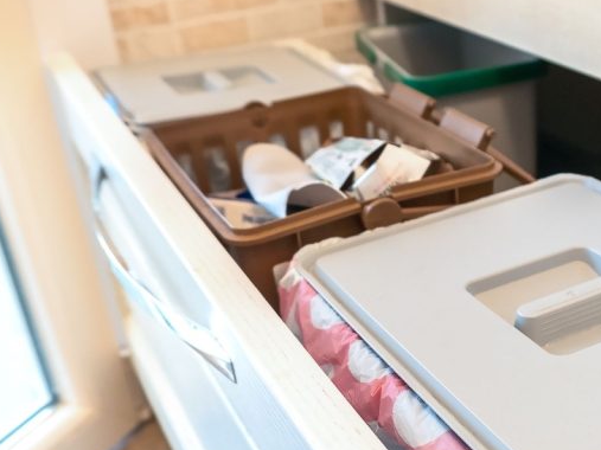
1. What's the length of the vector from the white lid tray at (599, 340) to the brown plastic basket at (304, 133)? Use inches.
Approximately 18.0 inches
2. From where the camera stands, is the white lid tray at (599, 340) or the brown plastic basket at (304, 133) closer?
The white lid tray
